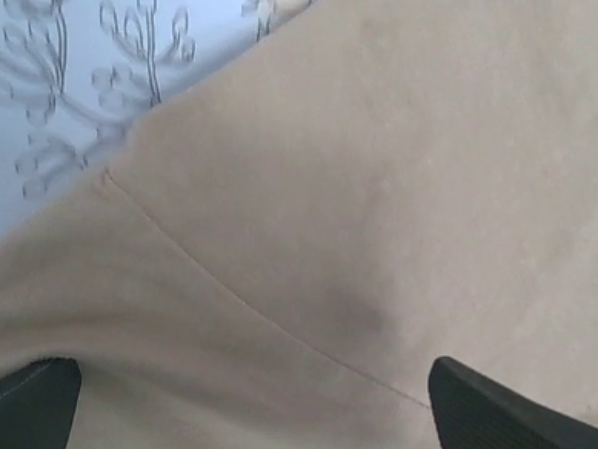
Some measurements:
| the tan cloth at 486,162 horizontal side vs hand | right |
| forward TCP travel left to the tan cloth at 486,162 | 5 cm |
